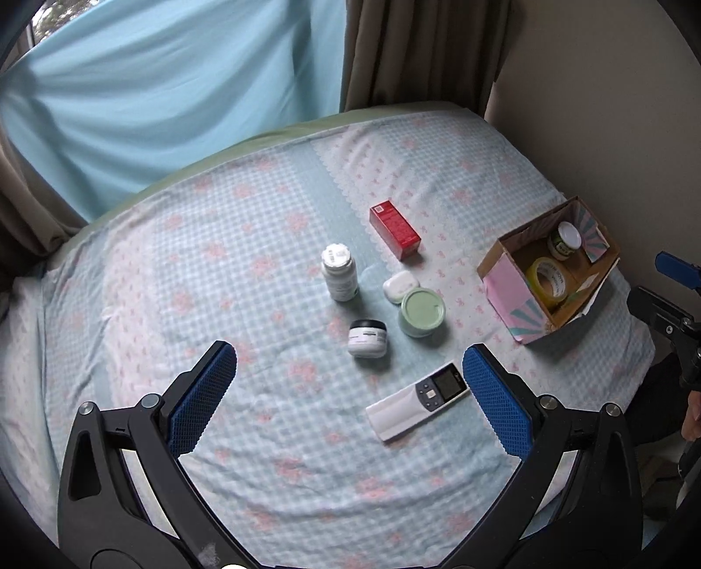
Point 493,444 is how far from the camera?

12.2 inches

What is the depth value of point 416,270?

18.3 inches

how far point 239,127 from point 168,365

31.2 inches

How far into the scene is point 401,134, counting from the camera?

25.7 inches

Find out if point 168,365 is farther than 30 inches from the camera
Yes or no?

no

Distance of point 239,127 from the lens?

31.4 inches

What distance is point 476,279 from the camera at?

17.9 inches

